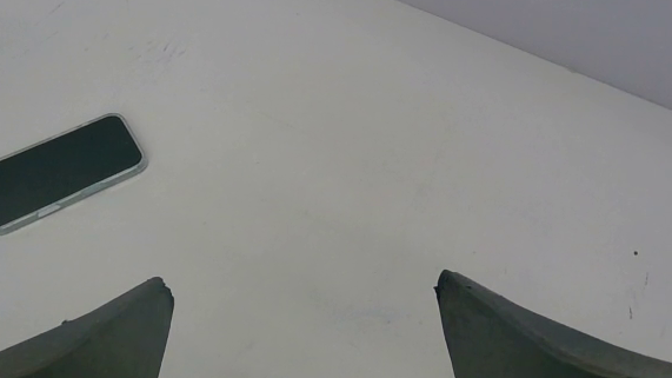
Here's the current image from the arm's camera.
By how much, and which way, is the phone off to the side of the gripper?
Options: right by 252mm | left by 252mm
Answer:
left by 252mm
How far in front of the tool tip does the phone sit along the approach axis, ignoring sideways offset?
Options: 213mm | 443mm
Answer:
213mm
